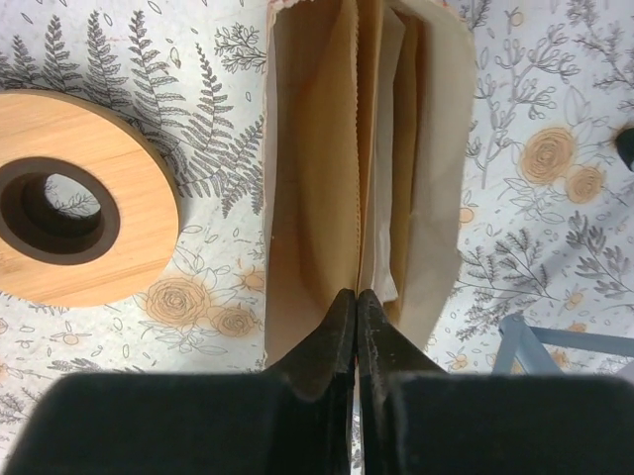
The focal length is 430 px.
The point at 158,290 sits 29.3 cm from the camera.
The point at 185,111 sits 23.9 cm from the camera.
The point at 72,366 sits 31.8 cm from the camera.
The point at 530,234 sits 29.7 cm from the camera.
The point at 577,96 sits 25.1 cm from the camera.
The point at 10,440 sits 34.7 cm from the camera.
